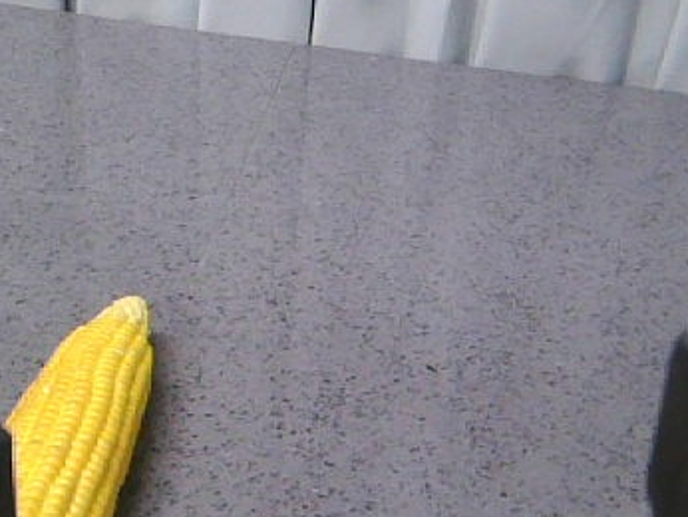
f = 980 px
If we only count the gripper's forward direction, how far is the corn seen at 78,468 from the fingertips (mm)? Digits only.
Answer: 181
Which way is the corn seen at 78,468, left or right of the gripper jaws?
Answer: left
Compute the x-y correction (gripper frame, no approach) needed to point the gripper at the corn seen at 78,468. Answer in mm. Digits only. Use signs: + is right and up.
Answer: [-83, -137]
